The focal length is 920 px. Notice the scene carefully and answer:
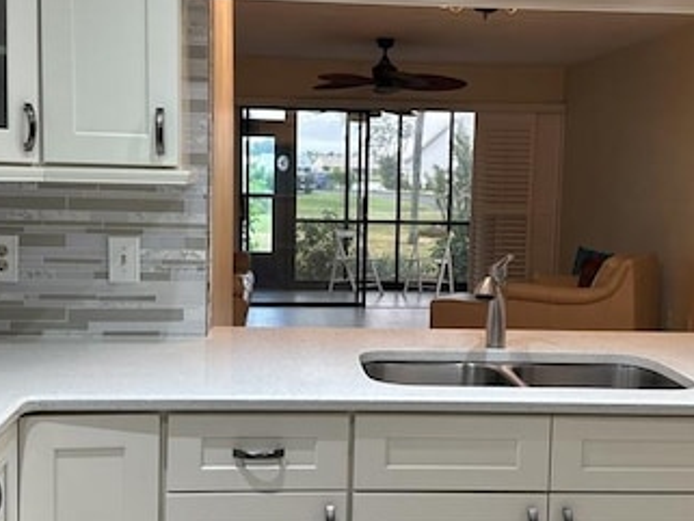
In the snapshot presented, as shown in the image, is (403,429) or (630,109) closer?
(403,429)

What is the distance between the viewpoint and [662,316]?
5.78 m

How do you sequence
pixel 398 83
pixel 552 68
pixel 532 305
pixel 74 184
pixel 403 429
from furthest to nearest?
pixel 552 68 → pixel 398 83 → pixel 532 305 → pixel 74 184 → pixel 403 429

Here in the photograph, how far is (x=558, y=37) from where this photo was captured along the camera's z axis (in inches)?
260

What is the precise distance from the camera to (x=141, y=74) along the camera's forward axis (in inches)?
80.3

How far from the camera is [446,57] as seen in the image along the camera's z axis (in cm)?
793

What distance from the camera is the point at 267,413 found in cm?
186

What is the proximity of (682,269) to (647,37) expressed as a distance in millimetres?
1817

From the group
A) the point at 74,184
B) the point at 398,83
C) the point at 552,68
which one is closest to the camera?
the point at 74,184

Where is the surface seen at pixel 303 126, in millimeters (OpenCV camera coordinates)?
(-411, -1277, 8740)

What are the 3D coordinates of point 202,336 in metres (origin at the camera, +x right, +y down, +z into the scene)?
(-0.39, 0.20, 2.44)

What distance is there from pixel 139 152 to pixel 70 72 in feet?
0.74

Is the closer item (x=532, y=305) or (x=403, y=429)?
(x=403, y=429)

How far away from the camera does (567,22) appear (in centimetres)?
586

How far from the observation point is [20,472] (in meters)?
1.80

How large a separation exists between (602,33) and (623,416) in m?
4.97

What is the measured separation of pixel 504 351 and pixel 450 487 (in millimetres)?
577

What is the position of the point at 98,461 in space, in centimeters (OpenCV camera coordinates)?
(-50, 40, 184)

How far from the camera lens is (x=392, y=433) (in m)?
1.88

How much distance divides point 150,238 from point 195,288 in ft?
0.58

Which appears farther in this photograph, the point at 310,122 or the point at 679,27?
the point at 310,122

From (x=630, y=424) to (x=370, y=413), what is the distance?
54cm

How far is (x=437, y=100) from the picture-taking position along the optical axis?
8461 mm
